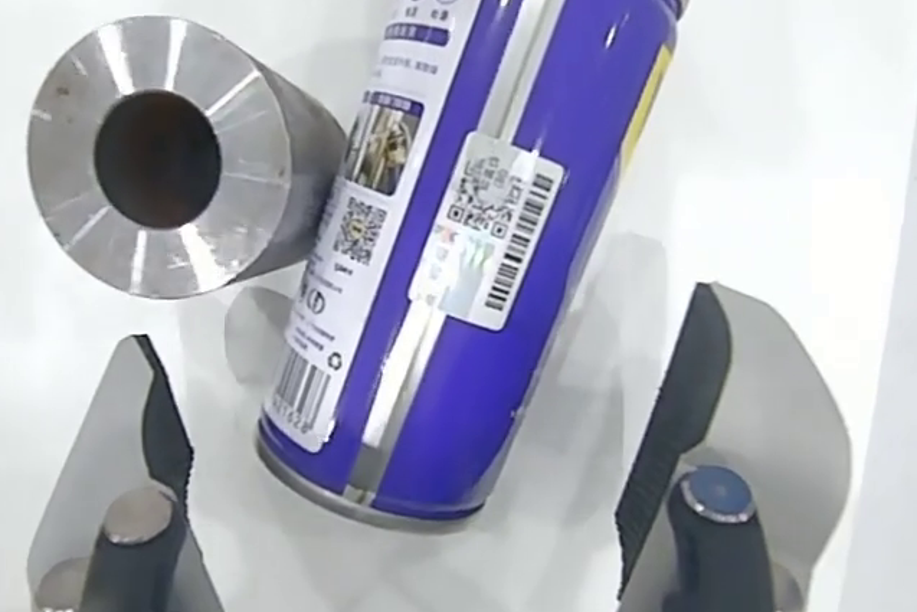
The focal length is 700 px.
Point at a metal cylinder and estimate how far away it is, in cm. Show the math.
Location: (219, 133)
Edge pixels: (100, 280), (249, 56)
Size in pixels = sqrt((249 - 100)^2 + (280 - 56)^2) = 269 px
Actual size: about 3.9 cm
Depth = focal length * actual size / size in pixels = 700 * 3.9 / 269 = 10.1 cm
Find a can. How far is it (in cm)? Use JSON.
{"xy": [540, 0], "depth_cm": 9.5}
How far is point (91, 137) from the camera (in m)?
0.095
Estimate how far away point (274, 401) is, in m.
0.118
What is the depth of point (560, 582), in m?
0.160
